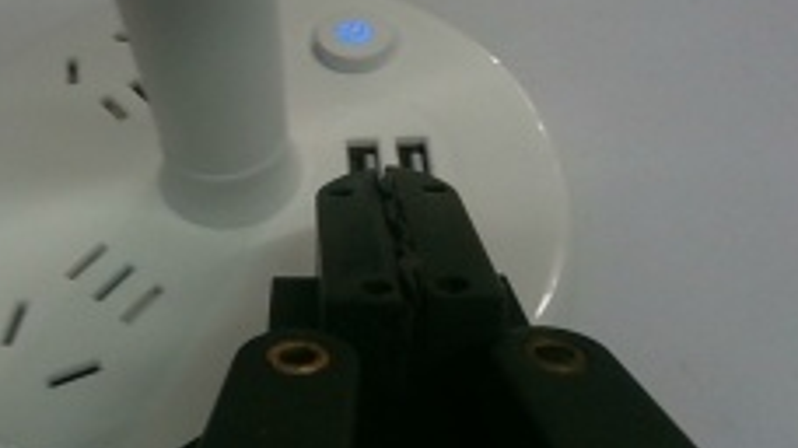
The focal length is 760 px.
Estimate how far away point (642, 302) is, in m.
0.148
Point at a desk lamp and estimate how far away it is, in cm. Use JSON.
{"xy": [131, 166], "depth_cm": 13.4}
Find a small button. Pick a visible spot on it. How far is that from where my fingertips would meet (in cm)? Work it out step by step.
Where the fingertips would meet: at (373, 260), depth: about 11.4 cm
Small button: at (351, 36), depth: about 14.9 cm
Ahead = object depth - fingertip depth = 14.9 - 11.4 = 3.5 cm
Right of the fingertips: about -0.1 cm
Down from the fingertips: about -4.2 cm
Straight-line distance = sqrt(ahead^2 + right^2 + down^2) = sqrt(3.5^2 + (-0.1)^2 + (-4.2)^2) = 5.5 cm
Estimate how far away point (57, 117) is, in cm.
14.3
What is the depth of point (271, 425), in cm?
6.2
